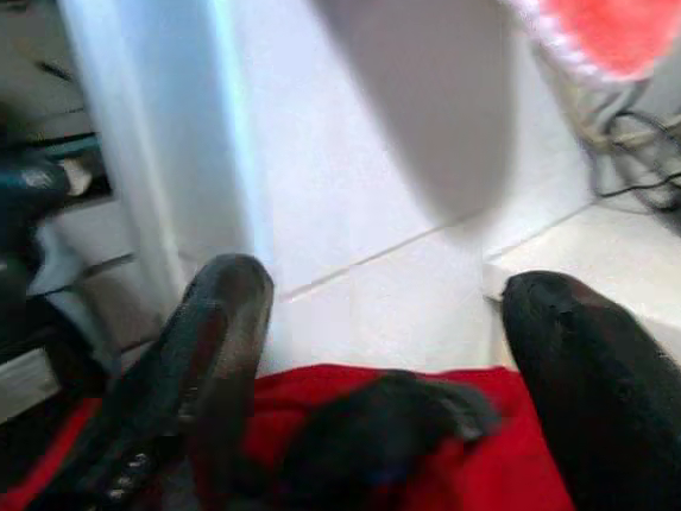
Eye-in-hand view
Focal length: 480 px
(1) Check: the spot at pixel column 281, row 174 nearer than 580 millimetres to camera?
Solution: Yes.
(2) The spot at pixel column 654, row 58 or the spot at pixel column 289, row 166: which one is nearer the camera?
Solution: The spot at pixel column 654, row 58.
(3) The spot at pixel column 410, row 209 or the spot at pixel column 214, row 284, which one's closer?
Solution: The spot at pixel column 214, row 284.
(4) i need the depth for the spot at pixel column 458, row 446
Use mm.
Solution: 186 millimetres.
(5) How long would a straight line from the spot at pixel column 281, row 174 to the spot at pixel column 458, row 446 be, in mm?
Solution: 167 millimetres.
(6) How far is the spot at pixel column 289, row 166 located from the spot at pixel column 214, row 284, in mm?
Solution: 199 millimetres.
